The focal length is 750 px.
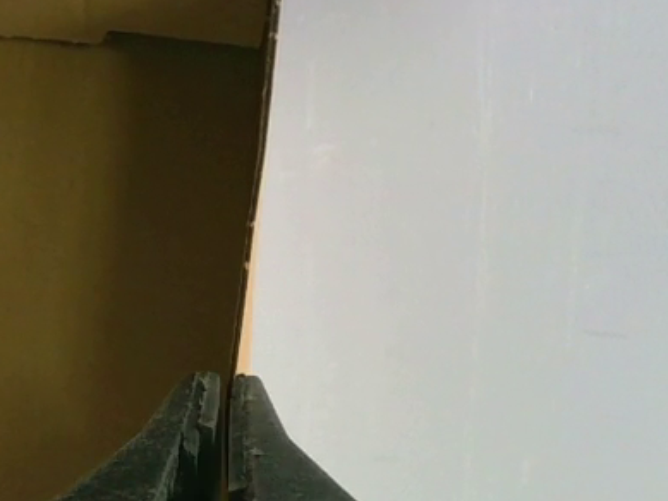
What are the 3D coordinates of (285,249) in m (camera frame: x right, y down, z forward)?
(-0.039, 0.000, 0.577)

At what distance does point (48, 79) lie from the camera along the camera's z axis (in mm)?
187

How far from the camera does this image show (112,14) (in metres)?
0.182

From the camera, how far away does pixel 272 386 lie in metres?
0.589

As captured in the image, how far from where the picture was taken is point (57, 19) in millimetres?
183

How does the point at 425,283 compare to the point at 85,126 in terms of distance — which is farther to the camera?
the point at 425,283

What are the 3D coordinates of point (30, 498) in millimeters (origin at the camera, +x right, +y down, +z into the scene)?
(-69, 57, 161)

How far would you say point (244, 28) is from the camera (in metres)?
0.187

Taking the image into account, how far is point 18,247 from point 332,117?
1.329ft

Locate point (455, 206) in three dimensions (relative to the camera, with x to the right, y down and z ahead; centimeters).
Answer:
(8.7, -3.1, 56.1)

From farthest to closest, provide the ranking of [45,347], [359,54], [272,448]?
[359,54], [45,347], [272,448]

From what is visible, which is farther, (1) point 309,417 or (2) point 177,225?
(1) point 309,417

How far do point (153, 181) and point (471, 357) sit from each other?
16.70 inches

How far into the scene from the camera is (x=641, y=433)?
0.563 m

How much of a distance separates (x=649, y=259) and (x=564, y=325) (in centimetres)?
7.3

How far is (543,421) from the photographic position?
570 mm

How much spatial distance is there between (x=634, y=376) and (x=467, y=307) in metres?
0.127

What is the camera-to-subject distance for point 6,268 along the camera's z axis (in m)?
0.176

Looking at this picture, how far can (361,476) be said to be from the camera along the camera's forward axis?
1.933 ft

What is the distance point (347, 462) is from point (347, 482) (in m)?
0.017

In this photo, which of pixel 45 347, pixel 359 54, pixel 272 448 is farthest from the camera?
pixel 359 54

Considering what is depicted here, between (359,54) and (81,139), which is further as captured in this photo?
(359,54)

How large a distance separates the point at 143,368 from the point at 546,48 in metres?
0.450
